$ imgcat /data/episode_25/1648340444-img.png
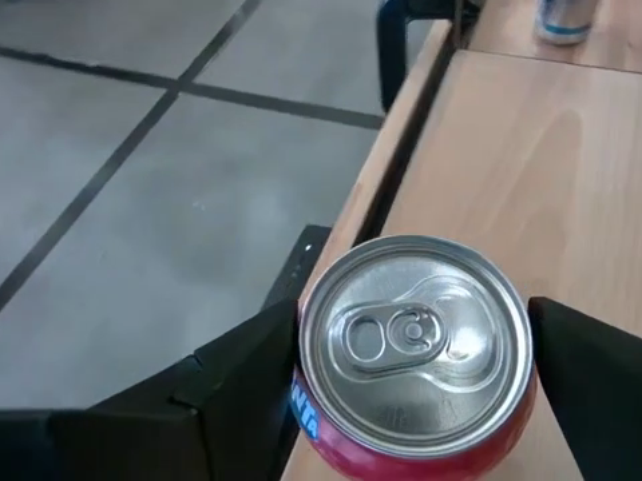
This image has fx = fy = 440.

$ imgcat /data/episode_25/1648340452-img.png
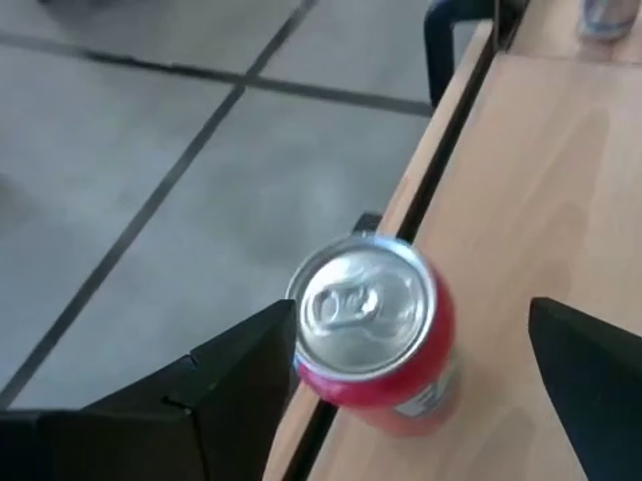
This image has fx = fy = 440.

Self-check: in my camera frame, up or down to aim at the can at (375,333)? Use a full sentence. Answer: In the camera picture, the vertical way to aim at the can at (375,333) is down.
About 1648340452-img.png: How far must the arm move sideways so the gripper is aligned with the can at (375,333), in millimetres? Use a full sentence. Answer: The sideways correction needed to align the end effector with the can at (375,333) is 11 mm left.
